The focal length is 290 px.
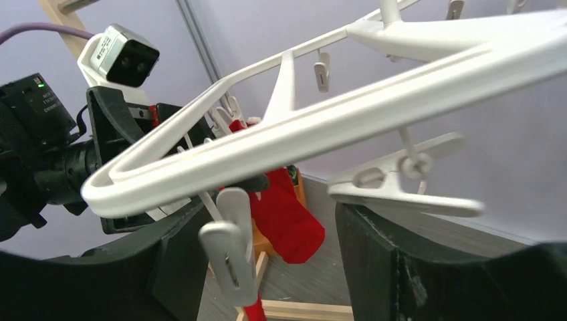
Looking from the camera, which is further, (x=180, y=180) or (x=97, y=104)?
(x=97, y=104)

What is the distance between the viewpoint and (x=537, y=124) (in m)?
0.431

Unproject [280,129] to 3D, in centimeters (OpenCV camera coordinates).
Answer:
(0.0, -1.1, 9.3)

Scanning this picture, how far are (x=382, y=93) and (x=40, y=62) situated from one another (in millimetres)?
804

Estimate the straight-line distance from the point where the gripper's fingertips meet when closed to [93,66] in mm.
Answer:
195

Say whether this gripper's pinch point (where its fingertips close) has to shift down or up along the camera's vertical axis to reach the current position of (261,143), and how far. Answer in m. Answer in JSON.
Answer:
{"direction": "up", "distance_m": 0.025}

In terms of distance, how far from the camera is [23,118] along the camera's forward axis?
0.773 ft

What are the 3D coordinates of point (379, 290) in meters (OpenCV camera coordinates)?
(0.030, 0.038, 0.086)

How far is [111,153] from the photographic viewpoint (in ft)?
0.648

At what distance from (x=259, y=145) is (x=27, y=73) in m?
0.778

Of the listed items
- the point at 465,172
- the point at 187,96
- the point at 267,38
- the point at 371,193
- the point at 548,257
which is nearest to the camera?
the point at 548,257

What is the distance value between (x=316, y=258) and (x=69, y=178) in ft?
1.648

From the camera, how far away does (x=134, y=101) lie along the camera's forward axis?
248 mm

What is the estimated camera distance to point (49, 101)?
9.69 inches

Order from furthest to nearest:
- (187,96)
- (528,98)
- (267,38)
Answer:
1. (187,96)
2. (267,38)
3. (528,98)

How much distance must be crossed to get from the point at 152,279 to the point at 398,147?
0.631 metres

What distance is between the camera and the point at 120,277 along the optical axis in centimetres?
6.0

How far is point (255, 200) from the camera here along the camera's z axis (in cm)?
29.8

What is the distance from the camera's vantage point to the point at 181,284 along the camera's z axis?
0.319 ft

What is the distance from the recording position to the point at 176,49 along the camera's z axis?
829mm

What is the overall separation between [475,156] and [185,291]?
575 mm

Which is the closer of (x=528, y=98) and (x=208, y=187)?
(x=208, y=187)

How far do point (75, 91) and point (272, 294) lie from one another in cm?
65.4

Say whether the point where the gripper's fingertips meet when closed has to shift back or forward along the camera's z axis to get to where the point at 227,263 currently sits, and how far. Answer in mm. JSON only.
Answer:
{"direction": "back", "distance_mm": 30}

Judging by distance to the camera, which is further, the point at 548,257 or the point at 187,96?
the point at 187,96

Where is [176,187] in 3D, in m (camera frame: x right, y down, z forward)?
(-0.035, 0.008, 0.098)

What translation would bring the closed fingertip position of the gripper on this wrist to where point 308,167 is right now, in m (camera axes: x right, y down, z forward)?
(0.091, -0.008, 0.740)
